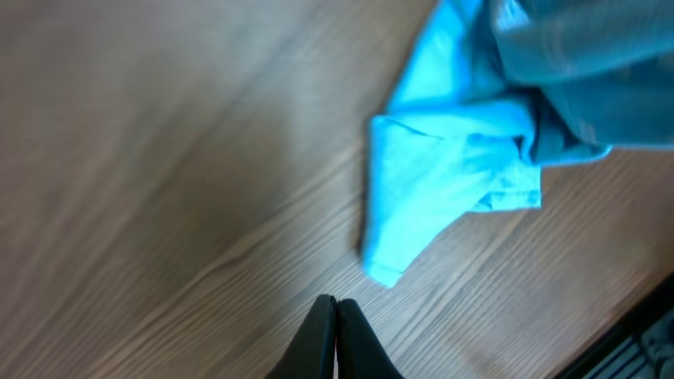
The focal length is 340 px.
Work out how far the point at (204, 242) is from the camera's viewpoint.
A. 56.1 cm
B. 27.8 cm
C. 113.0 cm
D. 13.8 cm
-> B.
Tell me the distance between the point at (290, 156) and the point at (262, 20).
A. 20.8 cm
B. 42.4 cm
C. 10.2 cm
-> C.
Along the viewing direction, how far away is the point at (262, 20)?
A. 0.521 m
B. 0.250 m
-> B.
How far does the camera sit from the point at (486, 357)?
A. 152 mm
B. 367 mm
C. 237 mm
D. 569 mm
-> B.
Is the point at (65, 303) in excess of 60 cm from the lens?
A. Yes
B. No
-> B.
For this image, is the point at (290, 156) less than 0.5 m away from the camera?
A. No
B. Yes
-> B.
